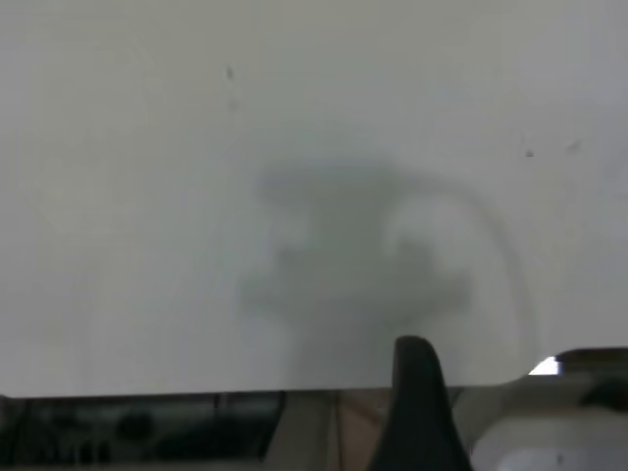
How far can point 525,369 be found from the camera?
1.410ft

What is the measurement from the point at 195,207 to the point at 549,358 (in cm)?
27.5

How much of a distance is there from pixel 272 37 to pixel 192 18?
0.06 metres

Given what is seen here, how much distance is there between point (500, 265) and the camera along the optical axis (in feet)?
1.39

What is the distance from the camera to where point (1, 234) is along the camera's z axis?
453 mm

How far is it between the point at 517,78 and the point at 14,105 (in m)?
0.36

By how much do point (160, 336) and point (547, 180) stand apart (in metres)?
0.30

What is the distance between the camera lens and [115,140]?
1.438ft

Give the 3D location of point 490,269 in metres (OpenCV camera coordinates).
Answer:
(0.119, 0.019, 0.424)

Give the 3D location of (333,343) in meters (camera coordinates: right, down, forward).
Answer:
(0.009, 0.074, 0.440)

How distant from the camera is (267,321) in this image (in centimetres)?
44.3

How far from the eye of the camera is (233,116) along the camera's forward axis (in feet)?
1.41

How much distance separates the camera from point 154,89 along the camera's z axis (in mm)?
431

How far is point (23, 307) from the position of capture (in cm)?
45.8

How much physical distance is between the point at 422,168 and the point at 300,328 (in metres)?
0.14

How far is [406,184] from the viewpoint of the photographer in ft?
1.39

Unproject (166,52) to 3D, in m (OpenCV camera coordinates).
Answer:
(-0.109, -0.135, 0.427)

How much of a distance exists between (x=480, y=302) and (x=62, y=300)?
308 millimetres
